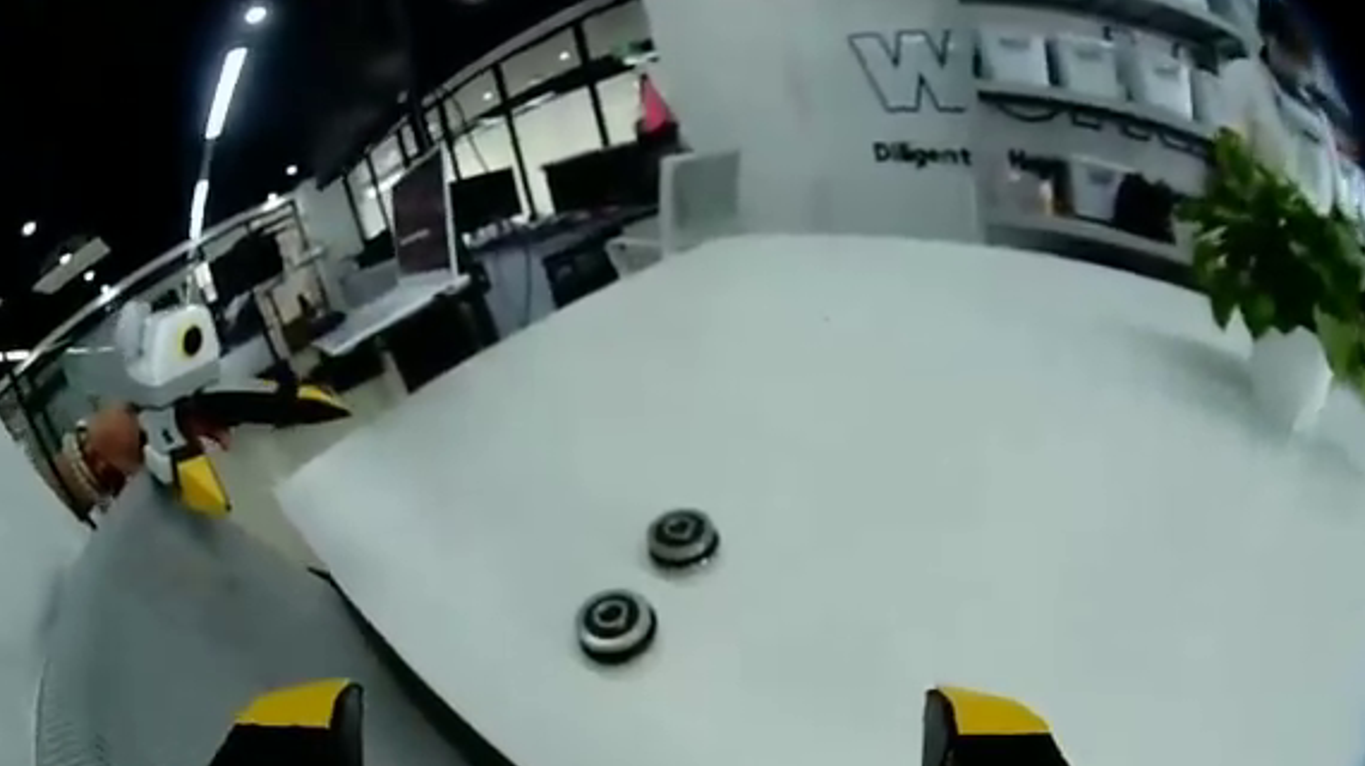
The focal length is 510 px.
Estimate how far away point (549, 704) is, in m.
0.237
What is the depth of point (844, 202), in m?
1.175
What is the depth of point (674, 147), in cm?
236.0
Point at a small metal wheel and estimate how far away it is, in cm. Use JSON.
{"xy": [619, 623], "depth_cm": 25.2}
